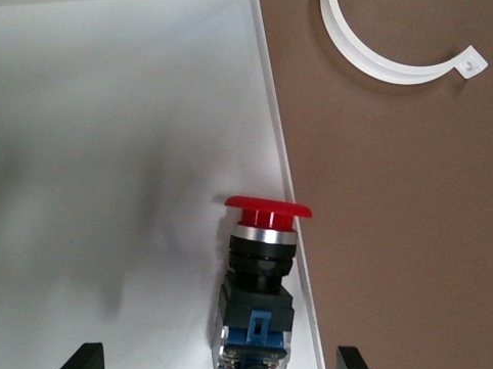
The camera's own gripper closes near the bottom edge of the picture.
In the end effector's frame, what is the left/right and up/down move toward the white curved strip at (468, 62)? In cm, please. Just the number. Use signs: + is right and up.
[21.7, 17.4]

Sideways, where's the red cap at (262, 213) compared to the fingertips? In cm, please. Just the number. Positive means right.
1.6

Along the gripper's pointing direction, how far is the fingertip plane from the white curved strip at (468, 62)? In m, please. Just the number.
0.221

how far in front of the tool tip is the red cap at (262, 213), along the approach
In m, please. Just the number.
0.007

